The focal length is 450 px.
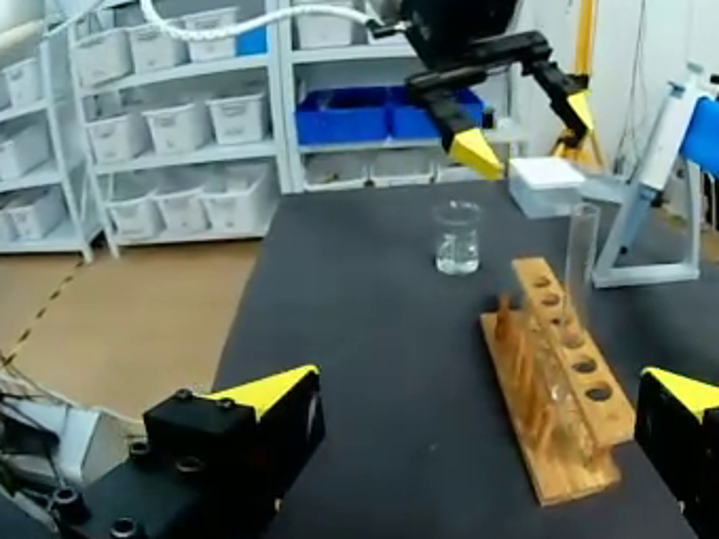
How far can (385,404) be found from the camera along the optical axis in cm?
42.0

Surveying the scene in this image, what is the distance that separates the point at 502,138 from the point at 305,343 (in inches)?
69.49

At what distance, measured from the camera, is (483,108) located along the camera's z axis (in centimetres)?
197.2

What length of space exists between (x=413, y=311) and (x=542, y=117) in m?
2.209

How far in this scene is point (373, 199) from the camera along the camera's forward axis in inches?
32.81

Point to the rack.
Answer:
[552,389]

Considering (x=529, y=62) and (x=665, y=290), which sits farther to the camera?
(x=665, y=290)

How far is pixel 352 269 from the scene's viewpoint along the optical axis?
0.636 meters

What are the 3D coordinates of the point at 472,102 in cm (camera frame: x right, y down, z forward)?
(51.7, -79.4, 196.7)

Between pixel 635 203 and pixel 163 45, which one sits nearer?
pixel 635 203

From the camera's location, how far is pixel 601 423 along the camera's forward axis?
26.0 cm

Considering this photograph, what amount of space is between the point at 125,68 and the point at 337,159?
4.091 feet

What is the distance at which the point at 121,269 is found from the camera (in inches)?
89.17

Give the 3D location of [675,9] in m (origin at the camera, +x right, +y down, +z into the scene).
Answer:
(1.884, -1.628, 1.906)

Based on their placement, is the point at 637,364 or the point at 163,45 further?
the point at 163,45

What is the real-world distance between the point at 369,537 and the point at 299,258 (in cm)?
44.1

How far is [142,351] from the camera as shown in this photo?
66.50 inches

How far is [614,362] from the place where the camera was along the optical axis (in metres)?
0.409
